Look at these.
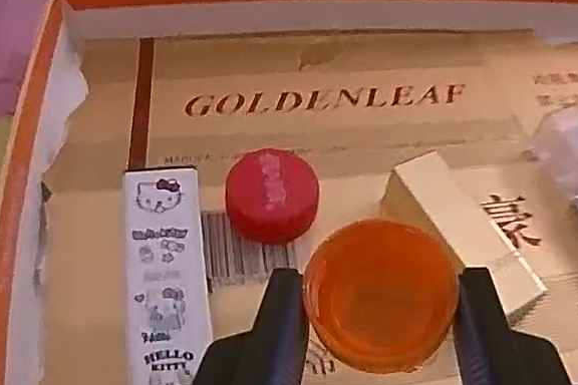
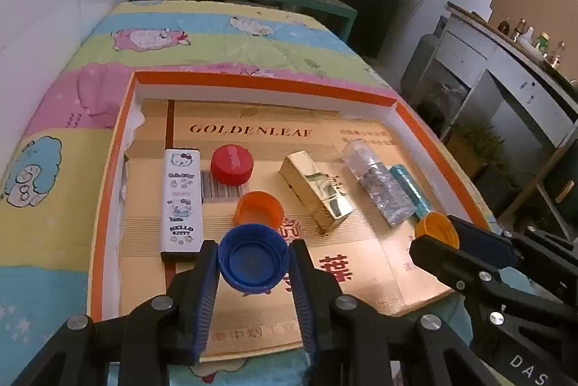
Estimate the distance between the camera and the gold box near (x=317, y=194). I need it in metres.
about 0.188 m

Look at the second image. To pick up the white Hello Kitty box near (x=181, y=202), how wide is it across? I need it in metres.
about 0.025 m

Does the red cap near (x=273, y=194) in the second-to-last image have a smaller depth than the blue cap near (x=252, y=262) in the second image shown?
no

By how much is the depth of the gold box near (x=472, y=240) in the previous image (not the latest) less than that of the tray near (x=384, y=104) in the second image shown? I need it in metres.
0.129 m

